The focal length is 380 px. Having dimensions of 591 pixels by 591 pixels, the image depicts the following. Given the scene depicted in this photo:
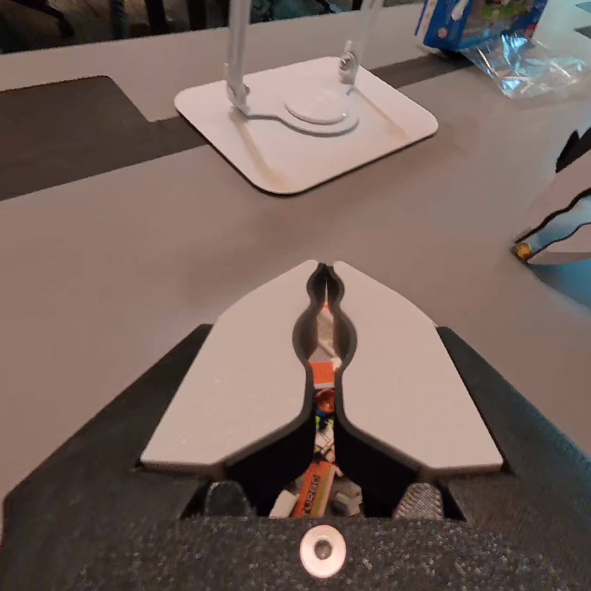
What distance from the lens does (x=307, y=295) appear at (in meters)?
0.10

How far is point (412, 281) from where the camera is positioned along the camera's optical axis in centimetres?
26.0

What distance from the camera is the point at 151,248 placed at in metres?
0.26

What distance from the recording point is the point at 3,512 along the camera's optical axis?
0.17 metres

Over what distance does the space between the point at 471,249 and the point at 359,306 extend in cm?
22.3

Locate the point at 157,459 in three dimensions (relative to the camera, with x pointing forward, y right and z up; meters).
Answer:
(0.066, -0.023, -0.028)

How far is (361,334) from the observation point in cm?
9.1

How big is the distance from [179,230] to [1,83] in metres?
0.23

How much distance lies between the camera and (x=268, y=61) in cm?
42.2

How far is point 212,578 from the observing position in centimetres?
4.8

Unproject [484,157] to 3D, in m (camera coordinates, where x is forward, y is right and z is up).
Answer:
(0.358, 0.192, 0.139)

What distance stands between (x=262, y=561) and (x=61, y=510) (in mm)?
33

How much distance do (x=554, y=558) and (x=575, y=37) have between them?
35.40 inches

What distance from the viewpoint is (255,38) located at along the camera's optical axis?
1.480ft

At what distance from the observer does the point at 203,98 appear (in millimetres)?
360

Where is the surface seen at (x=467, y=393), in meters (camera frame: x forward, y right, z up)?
(0.074, 0.036, -0.020)
